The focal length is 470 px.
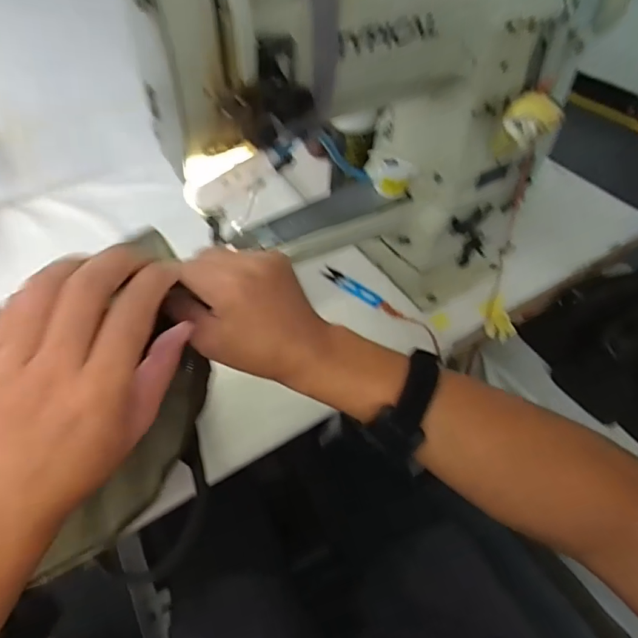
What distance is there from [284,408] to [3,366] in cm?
29.9

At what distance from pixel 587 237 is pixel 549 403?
29.8cm

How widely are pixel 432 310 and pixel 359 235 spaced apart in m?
0.161

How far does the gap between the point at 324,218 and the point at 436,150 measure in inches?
5.80

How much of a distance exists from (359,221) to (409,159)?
0.102 m

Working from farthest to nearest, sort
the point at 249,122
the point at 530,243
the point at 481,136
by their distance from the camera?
the point at 530,243 > the point at 481,136 > the point at 249,122

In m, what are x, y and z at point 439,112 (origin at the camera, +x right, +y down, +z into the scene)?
(0.127, -0.218, 0.495)

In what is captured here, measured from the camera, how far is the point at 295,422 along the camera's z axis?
0.489m

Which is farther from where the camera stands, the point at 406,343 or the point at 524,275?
the point at 524,275

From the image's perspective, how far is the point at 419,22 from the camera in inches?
15.19

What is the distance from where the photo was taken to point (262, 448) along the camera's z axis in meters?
0.493

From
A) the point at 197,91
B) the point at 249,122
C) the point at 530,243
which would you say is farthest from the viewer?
the point at 530,243

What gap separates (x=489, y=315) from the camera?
0.633m

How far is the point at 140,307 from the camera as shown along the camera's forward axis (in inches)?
9.67

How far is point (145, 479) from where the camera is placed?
1.254ft

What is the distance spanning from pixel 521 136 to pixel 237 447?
415 mm

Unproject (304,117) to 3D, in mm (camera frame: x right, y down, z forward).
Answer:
(-12, -163, 381)

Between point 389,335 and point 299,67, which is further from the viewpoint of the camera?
point 389,335

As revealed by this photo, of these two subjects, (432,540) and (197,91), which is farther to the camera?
(432,540)

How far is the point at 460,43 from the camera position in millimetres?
408

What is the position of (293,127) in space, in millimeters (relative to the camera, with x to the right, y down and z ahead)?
(-20, -156, 380)

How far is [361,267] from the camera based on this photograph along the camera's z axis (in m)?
0.662

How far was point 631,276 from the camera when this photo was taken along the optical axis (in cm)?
64.9
